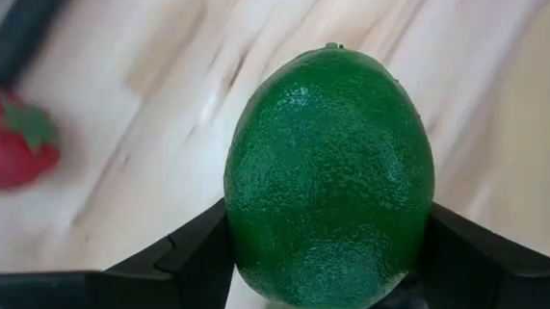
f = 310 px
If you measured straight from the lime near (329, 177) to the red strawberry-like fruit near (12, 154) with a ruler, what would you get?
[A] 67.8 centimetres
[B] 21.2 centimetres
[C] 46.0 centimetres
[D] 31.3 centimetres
B
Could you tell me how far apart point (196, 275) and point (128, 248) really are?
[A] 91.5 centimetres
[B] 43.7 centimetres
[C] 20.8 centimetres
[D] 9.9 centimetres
C
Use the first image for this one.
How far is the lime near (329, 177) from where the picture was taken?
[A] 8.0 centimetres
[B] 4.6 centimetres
A
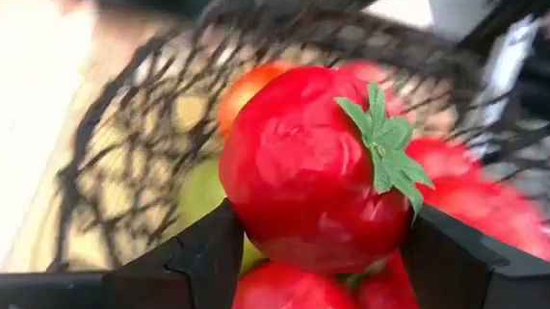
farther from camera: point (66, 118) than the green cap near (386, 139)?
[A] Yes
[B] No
A
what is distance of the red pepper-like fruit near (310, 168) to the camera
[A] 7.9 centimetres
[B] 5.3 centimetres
A
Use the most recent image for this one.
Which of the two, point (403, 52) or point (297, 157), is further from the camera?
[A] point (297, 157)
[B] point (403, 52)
B
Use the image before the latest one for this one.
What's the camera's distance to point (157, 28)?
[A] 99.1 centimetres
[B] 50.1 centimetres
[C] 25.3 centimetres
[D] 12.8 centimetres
C
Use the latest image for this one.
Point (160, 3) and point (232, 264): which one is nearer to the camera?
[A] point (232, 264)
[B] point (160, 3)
A
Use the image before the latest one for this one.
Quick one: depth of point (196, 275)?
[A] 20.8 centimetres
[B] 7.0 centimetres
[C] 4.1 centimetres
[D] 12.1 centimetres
B
